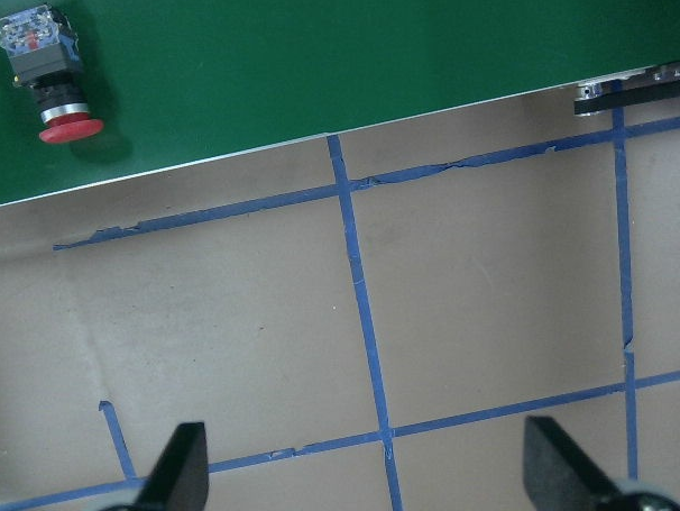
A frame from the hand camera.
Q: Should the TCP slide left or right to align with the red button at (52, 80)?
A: left
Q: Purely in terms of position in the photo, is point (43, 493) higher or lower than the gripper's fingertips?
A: lower
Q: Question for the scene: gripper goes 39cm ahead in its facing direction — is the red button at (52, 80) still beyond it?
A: nope
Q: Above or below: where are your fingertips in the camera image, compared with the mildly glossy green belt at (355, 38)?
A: below
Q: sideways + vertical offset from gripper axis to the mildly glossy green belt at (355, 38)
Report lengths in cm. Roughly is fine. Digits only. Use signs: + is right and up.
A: (1, 18)
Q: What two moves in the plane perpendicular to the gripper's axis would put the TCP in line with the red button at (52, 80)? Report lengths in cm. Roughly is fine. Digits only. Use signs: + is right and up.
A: (-18, 14)
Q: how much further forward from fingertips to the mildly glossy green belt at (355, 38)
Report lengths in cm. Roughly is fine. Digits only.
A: 20
